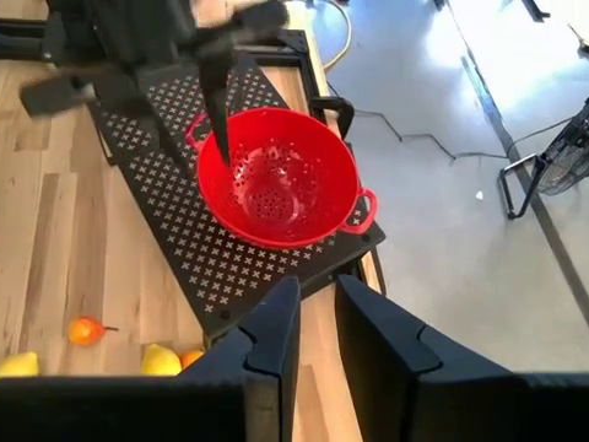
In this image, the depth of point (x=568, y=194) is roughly 6.2 ft.
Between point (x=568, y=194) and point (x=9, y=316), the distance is 7.2 ft.
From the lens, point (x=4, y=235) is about 1.6 ft away.
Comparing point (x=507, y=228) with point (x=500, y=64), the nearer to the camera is point (x=507, y=228).
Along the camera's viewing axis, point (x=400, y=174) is 5.8 ft out.
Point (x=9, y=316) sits 1.5 ft from the camera.
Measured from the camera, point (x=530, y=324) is 5.0 ft away.
